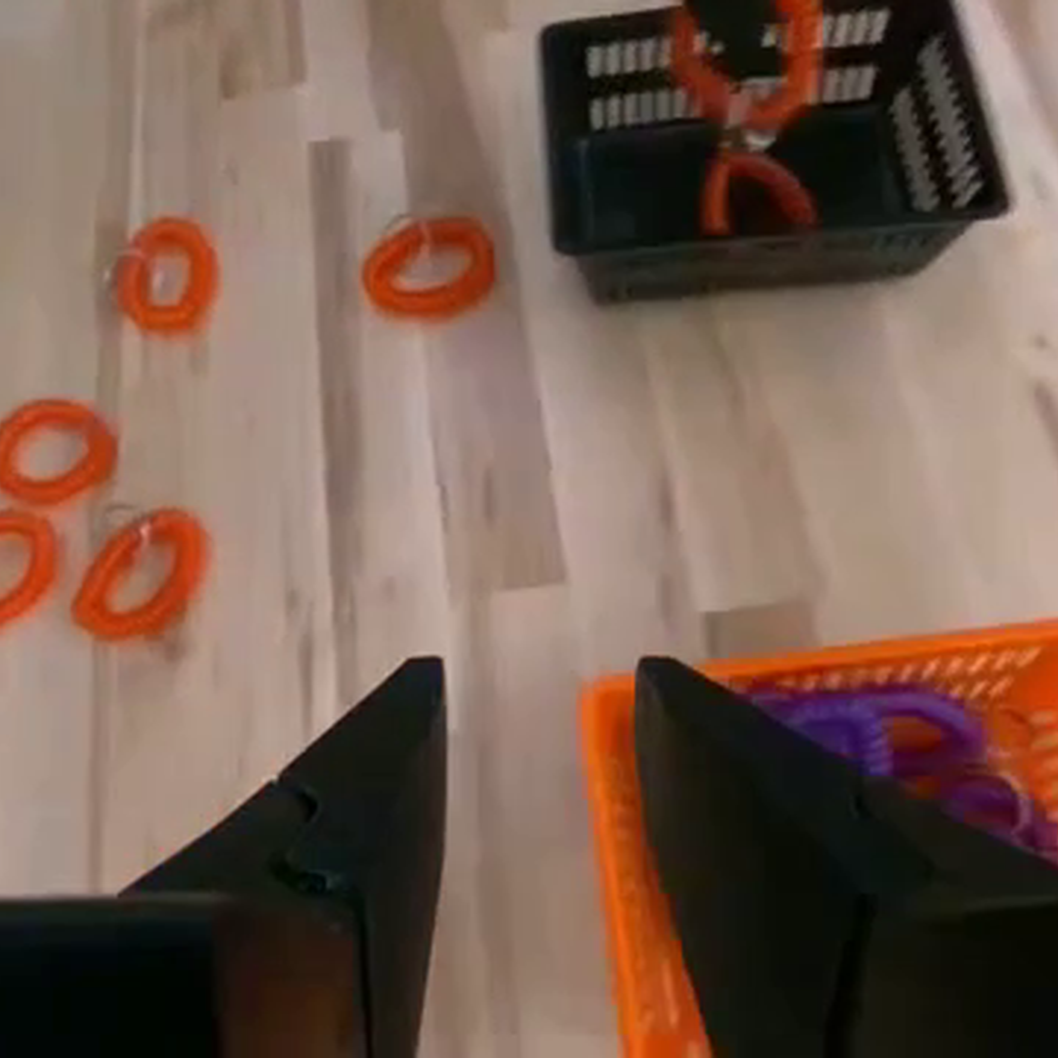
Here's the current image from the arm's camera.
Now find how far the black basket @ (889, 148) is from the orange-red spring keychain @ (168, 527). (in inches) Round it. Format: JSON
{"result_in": 13}
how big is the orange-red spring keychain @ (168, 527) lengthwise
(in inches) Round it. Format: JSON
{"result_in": 2}
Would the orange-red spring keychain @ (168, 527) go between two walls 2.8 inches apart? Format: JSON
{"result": true}
